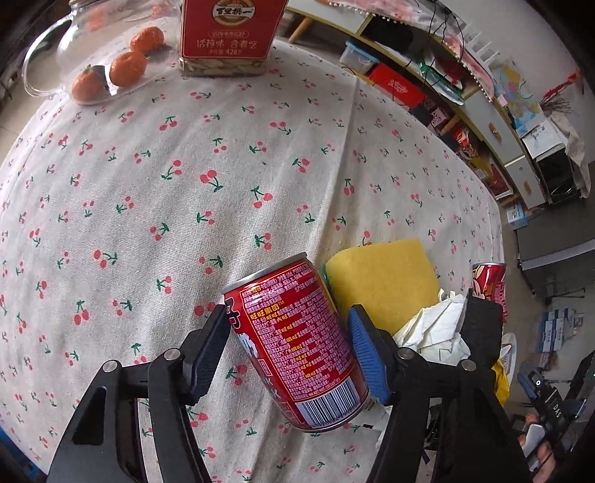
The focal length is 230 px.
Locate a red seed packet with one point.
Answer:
(231, 33)

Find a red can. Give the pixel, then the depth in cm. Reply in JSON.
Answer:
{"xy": [297, 345], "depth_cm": 9.2}

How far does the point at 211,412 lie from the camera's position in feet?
0.35

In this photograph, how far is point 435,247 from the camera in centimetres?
20.6

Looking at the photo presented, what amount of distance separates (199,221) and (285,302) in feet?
0.26

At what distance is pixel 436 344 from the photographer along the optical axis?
0.270ft

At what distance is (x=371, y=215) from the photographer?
0.598ft

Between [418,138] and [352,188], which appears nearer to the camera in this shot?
[352,188]

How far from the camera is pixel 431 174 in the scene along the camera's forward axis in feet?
0.76

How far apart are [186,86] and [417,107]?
0.89 metres

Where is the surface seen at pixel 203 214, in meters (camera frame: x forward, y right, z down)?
(0.135, -0.055, -0.022)

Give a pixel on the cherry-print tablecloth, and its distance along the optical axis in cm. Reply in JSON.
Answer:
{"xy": [185, 193], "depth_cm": 13.4}

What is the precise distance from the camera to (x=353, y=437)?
0.14 m

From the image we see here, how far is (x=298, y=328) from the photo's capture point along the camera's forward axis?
0.306 ft

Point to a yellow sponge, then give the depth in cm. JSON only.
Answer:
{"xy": [383, 282], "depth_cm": 13.1}

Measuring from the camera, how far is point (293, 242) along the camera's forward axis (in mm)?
149

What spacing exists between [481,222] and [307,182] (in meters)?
0.30

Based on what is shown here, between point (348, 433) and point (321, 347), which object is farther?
point (348, 433)

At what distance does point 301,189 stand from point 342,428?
0.19 metres

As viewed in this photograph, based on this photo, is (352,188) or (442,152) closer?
(352,188)

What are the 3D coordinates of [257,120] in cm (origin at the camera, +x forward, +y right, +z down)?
(16.3, -2.7, -10.6)
